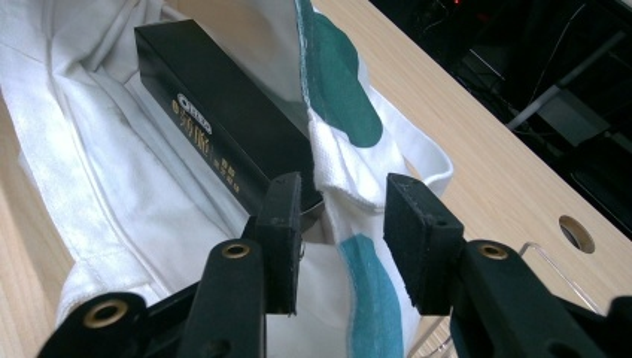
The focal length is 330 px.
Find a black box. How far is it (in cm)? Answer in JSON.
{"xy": [245, 137], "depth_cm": 21.3}
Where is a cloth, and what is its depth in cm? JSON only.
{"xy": [143, 211], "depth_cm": 20.1}
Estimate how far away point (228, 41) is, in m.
0.289
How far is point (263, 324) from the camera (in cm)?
5.2
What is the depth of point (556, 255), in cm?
34.8
